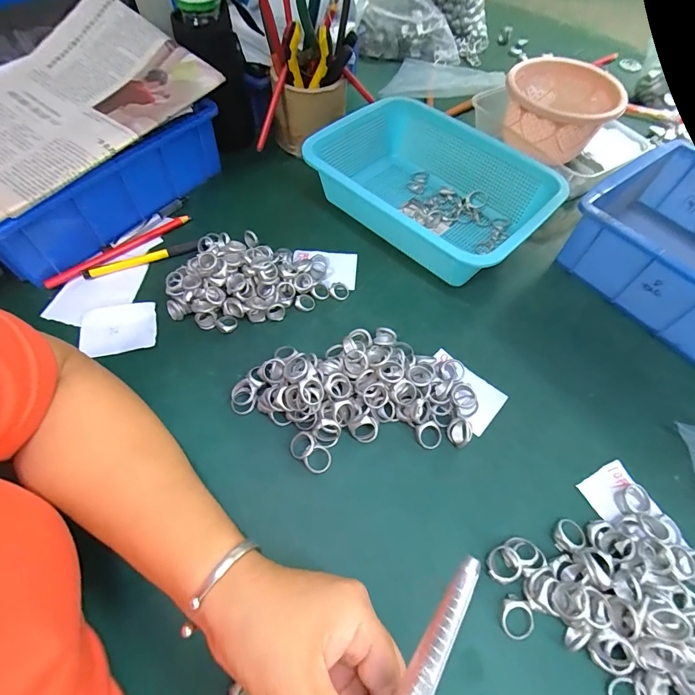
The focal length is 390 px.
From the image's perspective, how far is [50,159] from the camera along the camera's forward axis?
0.39 metres

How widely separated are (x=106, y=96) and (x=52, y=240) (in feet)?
0.57

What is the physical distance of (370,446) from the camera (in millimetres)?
346

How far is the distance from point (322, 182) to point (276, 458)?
1.051 ft

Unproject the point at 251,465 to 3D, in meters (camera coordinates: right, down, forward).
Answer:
(-0.081, 0.099, 0.330)

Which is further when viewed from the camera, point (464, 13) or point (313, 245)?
point (464, 13)

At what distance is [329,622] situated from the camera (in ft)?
0.64

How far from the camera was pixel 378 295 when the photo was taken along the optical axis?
43.6 centimetres

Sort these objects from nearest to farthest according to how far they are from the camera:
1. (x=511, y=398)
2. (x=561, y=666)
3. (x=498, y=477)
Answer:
(x=561, y=666) < (x=498, y=477) < (x=511, y=398)

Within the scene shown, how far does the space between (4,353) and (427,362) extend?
30.9 cm

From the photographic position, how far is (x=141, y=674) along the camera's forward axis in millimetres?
256

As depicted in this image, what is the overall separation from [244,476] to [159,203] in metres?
0.37

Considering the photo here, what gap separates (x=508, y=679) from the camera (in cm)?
26.5

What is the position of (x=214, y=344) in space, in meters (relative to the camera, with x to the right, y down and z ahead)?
(-0.136, -0.003, 0.399)

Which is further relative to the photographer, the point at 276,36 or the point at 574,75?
the point at 574,75

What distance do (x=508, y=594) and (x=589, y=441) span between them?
158 millimetres

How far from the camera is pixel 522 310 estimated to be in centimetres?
43.0

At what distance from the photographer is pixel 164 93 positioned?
436 millimetres

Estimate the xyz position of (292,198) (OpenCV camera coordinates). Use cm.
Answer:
(-7.4, -20.1, 52.5)

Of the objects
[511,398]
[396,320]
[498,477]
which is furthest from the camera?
[396,320]

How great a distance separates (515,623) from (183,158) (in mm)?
573

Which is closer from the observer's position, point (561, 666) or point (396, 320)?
point (561, 666)

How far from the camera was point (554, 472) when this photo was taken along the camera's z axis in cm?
34.2
